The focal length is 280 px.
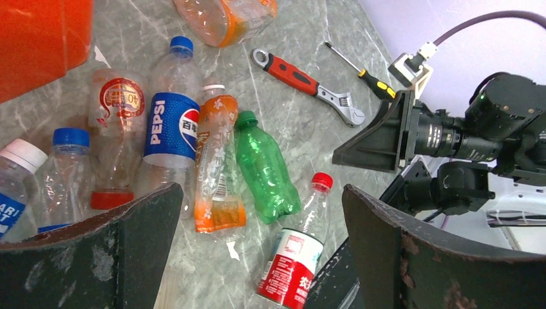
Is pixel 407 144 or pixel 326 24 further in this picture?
pixel 326 24

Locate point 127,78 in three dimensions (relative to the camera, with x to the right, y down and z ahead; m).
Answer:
(-0.153, -0.083, 0.292)

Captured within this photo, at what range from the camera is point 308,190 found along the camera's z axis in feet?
1.465

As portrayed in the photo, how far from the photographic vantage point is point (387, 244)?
9.0 cm

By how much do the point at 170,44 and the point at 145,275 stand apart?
335 millimetres

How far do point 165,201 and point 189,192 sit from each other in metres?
0.190

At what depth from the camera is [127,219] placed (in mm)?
95

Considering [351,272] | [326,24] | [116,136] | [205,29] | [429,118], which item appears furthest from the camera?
[326,24]

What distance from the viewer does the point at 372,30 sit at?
68.0cm

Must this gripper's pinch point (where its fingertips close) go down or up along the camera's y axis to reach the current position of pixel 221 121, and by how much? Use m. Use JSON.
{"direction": "up", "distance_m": 0.059}

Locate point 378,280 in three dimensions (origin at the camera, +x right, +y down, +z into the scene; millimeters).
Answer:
(38, 44, 98)

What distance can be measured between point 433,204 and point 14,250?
590 millimetres

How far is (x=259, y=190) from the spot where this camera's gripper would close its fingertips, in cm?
21.3

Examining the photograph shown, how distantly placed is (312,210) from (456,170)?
26.2 cm

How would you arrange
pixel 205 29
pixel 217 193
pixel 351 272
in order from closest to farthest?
1. pixel 217 193
2. pixel 205 29
3. pixel 351 272

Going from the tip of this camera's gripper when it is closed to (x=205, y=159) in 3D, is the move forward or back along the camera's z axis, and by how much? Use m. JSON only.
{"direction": "forward", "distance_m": 0.174}

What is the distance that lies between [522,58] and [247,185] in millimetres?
632

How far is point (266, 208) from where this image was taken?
355 millimetres

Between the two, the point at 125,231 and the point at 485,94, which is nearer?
the point at 125,231

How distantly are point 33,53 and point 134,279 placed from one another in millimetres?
265

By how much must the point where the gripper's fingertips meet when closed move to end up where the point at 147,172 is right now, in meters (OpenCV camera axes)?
(-0.128, 0.000, 0.146)

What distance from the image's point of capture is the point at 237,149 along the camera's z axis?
38.4 centimetres

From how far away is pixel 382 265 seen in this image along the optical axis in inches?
3.71

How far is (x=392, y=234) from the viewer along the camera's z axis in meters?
0.086

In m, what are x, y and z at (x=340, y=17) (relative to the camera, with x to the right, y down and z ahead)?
(0.153, -0.312, 0.623)

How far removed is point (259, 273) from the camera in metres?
0.382

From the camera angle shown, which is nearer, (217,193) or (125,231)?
(125,231)
